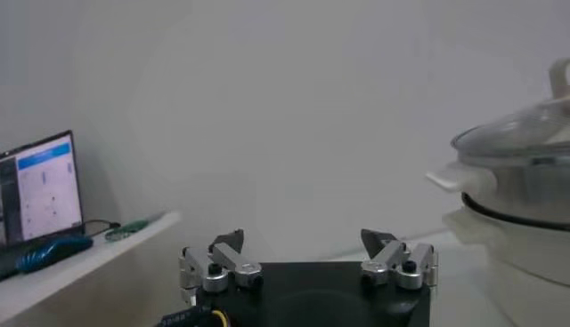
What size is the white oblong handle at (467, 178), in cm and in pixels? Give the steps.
Actual size: about 7.9 cm
Endpoints: (426, 174), (496, 181)
Size in the image = sqrt((496 - 426)^2 + (181 - 174)^2) = 70 px
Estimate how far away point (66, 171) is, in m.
0.689
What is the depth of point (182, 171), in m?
0.709
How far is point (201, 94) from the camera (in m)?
0.677
